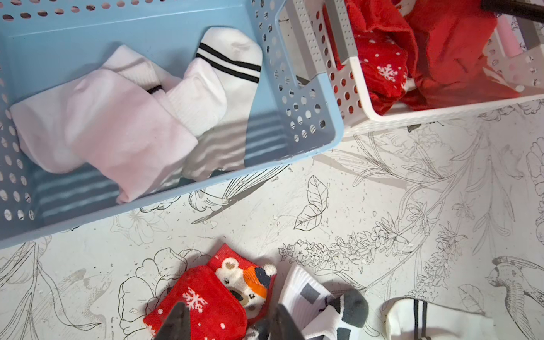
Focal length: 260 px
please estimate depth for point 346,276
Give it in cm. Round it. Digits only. 32
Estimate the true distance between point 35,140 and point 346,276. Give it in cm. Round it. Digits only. 35
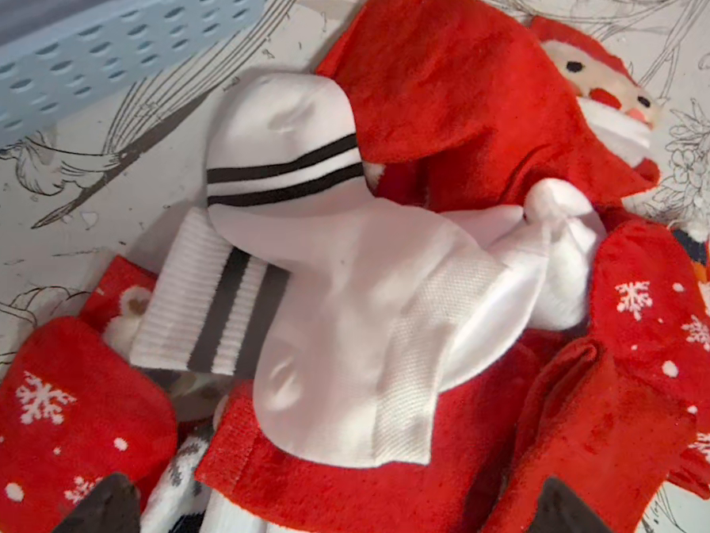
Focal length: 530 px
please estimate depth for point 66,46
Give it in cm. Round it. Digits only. 17
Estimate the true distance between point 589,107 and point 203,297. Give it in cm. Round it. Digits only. 20
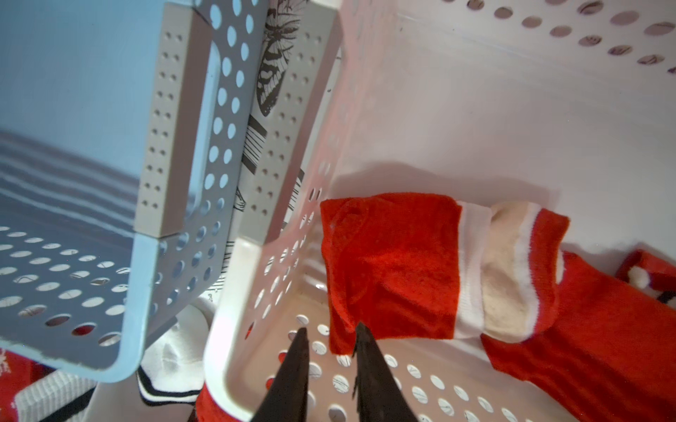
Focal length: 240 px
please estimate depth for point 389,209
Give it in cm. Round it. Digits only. 13
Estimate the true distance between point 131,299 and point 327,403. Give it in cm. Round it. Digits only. 9
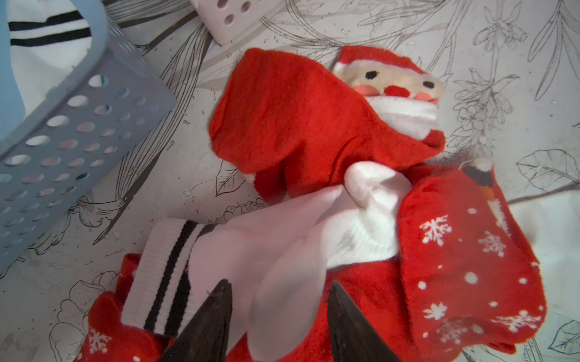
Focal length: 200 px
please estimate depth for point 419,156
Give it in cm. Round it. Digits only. 12
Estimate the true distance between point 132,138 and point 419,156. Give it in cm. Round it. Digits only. 21
